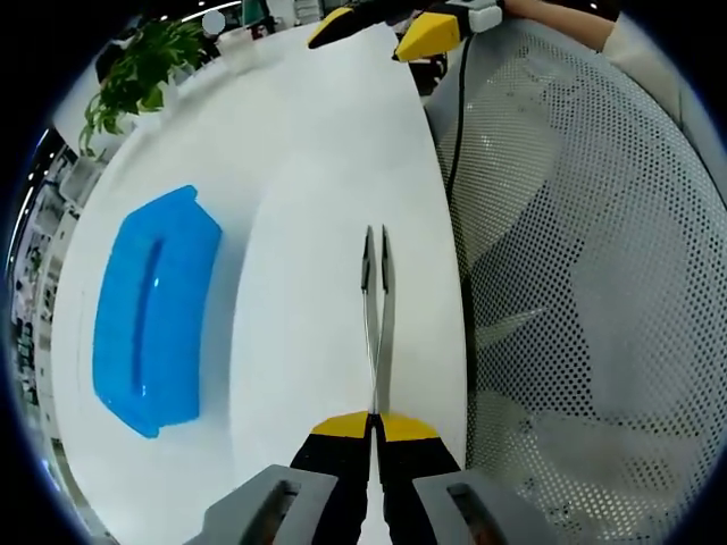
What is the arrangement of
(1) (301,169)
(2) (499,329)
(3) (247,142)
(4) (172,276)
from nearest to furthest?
(4) (172,276) → (2) (499,329) → (1) (301,169) → (3) (247,142)

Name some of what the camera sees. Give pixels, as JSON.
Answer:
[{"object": "black cable", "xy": [460, 108]}, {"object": "pale sleeve", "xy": [642, 39]}]

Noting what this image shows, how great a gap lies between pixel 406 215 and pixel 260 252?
0.353ft

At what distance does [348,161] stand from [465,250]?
0.406ft

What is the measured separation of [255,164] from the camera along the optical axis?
188 millimetres

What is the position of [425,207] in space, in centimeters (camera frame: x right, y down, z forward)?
(3.4, -6.4, 16.1)

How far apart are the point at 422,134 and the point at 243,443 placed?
0.958ft

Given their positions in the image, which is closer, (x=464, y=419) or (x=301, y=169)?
(x=464, y=419)

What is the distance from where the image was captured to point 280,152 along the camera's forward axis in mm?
190

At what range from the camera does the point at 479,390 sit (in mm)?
151

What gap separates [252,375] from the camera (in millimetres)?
134

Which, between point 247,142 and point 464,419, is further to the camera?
point 247,142

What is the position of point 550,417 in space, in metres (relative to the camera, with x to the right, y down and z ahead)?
(0.105, 0.074, 0.104)

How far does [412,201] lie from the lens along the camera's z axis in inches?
6.42

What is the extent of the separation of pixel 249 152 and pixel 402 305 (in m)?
0.226

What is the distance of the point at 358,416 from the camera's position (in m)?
0.102

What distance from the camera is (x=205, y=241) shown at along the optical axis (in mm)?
144

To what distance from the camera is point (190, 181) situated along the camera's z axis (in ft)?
0.636
